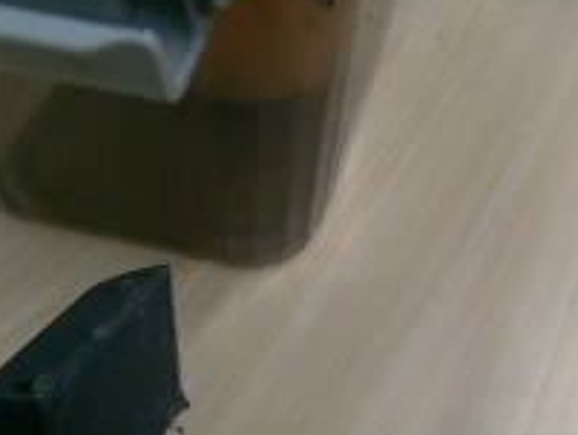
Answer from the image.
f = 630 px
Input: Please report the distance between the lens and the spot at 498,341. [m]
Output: I'd say 0.197 m.
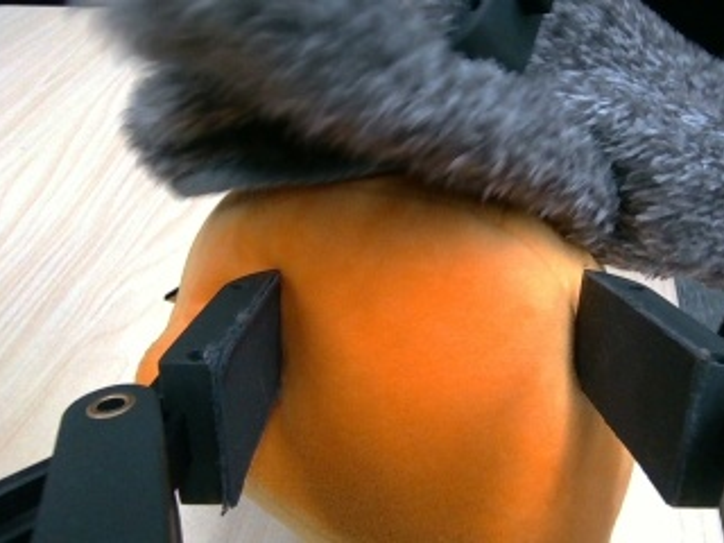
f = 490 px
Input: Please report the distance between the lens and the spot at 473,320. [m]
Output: I'd say 0.087 m.
